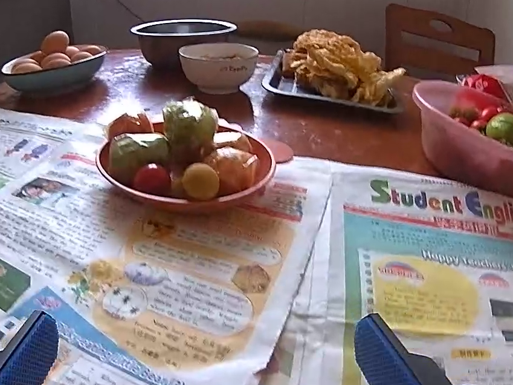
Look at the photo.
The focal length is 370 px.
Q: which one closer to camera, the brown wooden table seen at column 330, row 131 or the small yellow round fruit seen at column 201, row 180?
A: Pretty sure it's the small yellow round fruit.
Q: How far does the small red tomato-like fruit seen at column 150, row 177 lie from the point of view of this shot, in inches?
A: Looks like 11 in.
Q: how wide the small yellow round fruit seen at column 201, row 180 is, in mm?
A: About 27 mm.
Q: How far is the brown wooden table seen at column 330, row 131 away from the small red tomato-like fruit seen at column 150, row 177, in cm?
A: 25 cm
